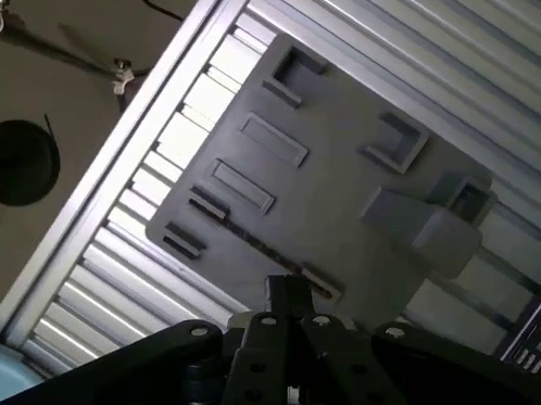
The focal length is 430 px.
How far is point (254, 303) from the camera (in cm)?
35.8
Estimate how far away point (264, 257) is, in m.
0.356
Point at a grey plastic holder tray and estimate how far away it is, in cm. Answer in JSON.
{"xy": [273, 198], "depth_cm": 34.6}
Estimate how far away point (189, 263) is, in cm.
35.7
